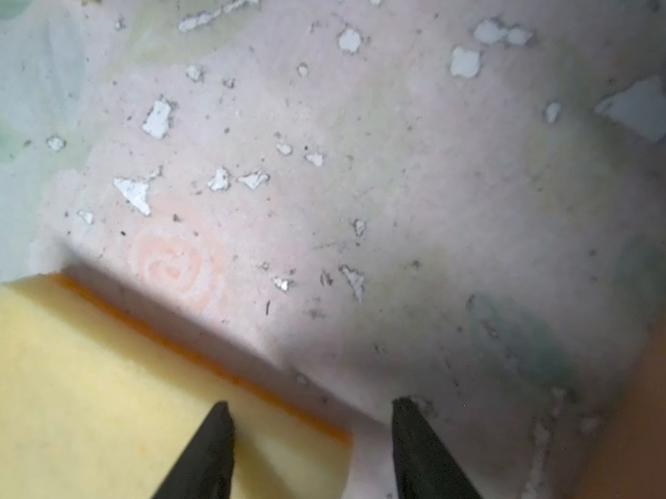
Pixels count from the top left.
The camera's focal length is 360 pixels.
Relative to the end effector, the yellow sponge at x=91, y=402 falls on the left.
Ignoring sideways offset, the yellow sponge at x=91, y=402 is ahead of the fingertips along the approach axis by 0.9 centimetres.
